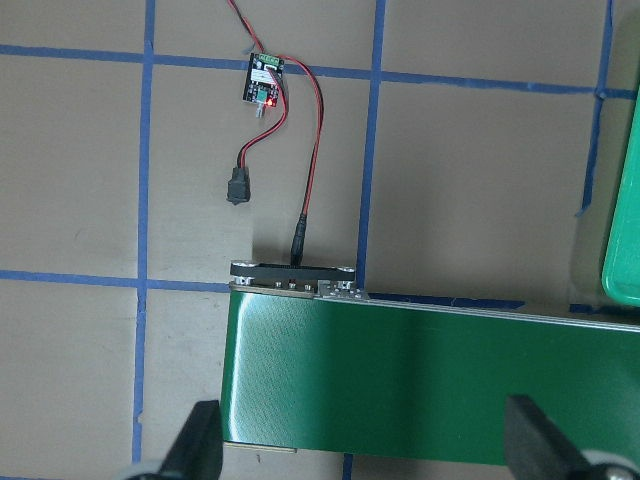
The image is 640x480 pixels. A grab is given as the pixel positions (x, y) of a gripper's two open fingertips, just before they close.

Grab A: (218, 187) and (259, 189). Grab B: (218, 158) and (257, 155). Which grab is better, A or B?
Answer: A

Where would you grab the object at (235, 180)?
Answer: [[218, 185], [257, 185]]

